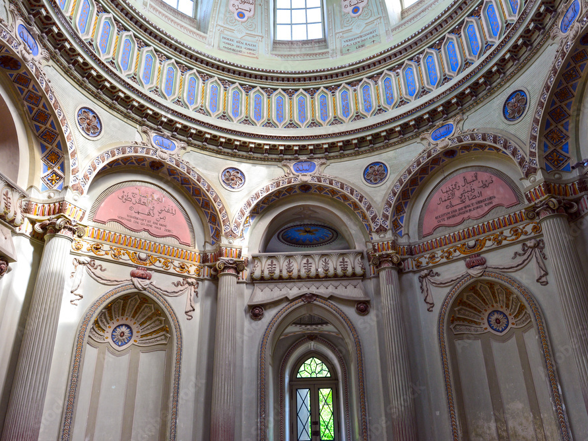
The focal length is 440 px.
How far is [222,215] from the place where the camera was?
1377 centimetres

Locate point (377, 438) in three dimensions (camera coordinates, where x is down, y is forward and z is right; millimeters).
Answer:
(5744, 11518, 2200)

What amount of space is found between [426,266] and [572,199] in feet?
13.9

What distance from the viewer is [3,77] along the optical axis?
403 inches

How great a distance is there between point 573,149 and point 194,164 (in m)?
10.6

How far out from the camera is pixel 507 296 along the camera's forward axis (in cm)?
1156

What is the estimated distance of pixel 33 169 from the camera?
11.0 metres

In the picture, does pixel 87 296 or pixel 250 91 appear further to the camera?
pixel 250 91

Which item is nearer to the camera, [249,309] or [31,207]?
[31,207]

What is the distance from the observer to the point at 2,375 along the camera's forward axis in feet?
30.4

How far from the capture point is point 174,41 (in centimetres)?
1464

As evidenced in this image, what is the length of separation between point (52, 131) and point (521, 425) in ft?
44.8

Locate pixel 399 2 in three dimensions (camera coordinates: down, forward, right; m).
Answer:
(-8.37, 16.76, 4.07)

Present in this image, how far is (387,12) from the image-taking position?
53.8ft

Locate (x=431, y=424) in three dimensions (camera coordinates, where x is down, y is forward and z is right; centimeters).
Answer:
(528, 1123, 355)

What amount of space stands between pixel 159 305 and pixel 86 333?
2.00 meters

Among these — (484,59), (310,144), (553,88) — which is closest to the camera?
(553,88)

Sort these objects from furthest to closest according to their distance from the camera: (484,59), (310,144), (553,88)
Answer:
(310,144) > (484,59) > (553,88)

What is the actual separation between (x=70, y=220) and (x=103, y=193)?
195 centimetres

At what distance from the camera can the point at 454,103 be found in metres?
13.1

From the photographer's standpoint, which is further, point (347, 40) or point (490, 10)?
point (347, 40)

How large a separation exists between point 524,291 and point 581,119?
4.40 metres

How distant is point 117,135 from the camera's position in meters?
12.7
